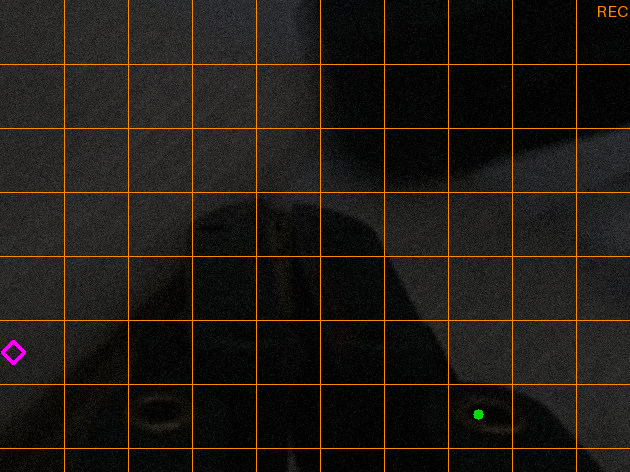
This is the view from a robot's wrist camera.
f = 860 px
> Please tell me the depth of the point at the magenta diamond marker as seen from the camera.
About 3.7 in.
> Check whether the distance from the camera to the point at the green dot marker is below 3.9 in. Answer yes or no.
yes
